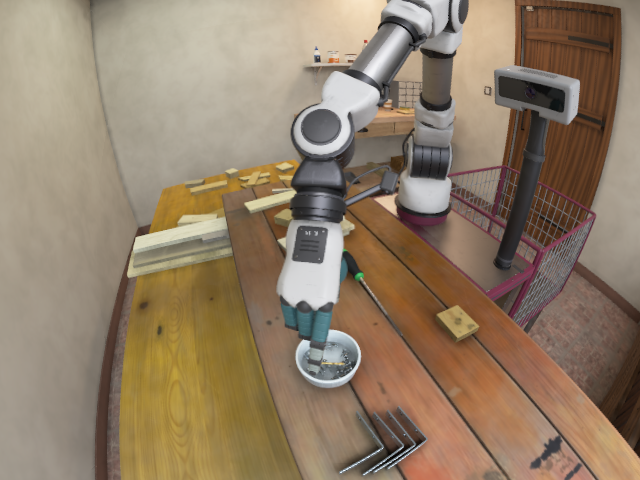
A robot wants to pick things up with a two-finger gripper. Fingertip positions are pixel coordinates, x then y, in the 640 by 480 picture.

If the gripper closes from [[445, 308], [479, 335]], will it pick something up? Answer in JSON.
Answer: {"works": true}

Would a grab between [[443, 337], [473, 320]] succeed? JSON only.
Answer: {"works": true}

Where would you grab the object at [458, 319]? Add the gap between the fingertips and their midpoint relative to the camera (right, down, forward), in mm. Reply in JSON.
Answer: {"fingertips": [[439, 336], [473, 316]], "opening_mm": 85, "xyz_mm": [238, 150, 439]}

